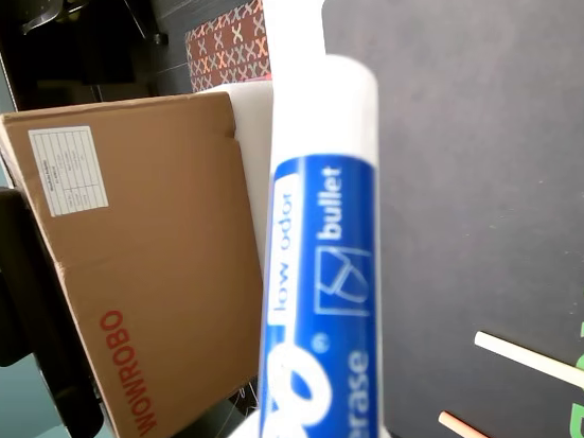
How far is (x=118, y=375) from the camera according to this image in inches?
16.65

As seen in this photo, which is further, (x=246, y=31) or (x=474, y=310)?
(x=246, y=31)

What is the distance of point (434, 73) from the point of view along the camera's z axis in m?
0.233

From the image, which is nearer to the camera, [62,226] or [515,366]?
[515,366]

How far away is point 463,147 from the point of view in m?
0.232

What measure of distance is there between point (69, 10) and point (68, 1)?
31 mm

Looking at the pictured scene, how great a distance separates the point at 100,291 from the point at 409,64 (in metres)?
0.363

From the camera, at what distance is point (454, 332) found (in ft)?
0.906

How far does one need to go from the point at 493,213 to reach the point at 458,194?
2.5cm

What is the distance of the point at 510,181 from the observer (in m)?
0.216

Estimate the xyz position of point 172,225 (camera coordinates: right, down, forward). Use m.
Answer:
(-0.137, 0.007, 0.429)

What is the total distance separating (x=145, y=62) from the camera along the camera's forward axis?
2.080 metres

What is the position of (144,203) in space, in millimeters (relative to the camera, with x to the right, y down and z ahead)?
(-158, -17, 405)

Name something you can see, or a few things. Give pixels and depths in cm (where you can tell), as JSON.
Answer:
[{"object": "blue marker", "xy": [321, 308]}, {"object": "cardboard box", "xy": [141, 276], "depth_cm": 41.7}]

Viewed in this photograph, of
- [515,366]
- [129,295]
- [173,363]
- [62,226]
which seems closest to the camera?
[515,366]

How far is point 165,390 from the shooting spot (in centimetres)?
46.4

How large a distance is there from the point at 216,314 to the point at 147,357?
93mm

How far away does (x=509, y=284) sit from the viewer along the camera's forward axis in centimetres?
23.3
